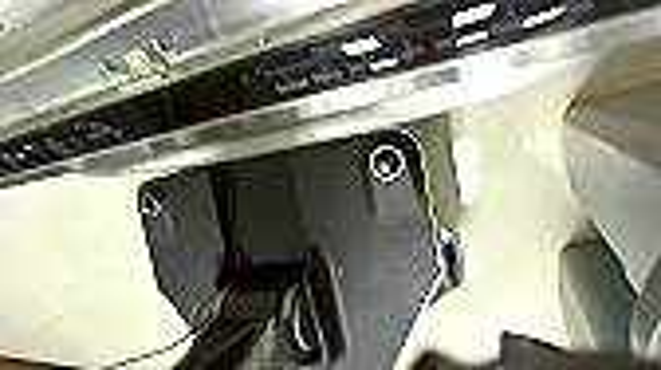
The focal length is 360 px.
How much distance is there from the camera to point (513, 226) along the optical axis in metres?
0.777

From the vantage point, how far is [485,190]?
0.777 metres

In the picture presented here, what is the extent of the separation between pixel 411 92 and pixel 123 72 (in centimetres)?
19.6

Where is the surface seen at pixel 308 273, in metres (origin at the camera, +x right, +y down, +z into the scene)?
(-0.037, 0.158, 0.632)

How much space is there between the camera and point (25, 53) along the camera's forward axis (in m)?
0.212

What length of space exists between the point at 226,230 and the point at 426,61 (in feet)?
1.967

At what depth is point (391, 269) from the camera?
0.591 metres

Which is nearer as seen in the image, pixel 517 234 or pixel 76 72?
pixel 76 72

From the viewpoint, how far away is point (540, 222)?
75.4cm

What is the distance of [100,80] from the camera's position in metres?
0.227

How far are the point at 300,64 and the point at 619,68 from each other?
0.695 metres

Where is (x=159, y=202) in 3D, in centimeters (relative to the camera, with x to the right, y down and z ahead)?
(-37.0, 3.9, 77.2)

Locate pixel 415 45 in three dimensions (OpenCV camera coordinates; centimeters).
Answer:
(5.2, -8.5, 21.7)

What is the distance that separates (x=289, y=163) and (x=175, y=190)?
0.270 m

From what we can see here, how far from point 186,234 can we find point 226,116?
561 millimetres

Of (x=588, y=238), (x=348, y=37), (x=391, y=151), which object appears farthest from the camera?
(x=588, y=238)

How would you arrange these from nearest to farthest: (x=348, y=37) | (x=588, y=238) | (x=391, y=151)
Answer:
(x=348, y=37), (x=391, y=151), (x=588, y=238)

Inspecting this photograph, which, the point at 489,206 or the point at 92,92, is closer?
the point at 92,92

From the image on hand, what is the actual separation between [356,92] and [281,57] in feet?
0.225

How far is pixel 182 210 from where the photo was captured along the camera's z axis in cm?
75.8

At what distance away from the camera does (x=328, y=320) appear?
0.649 meters

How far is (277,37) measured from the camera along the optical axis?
0.641 feet
